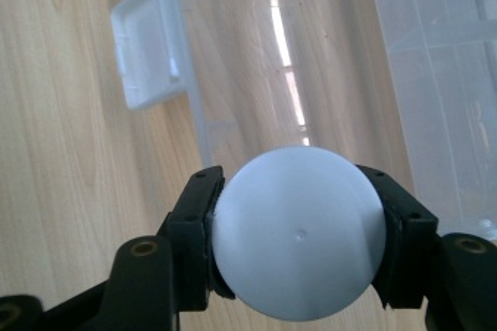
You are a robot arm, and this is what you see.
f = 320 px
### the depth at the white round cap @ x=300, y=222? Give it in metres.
Its depth is about 0.078 m.

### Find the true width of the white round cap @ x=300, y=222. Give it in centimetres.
I'd put it at 4.2 cm.

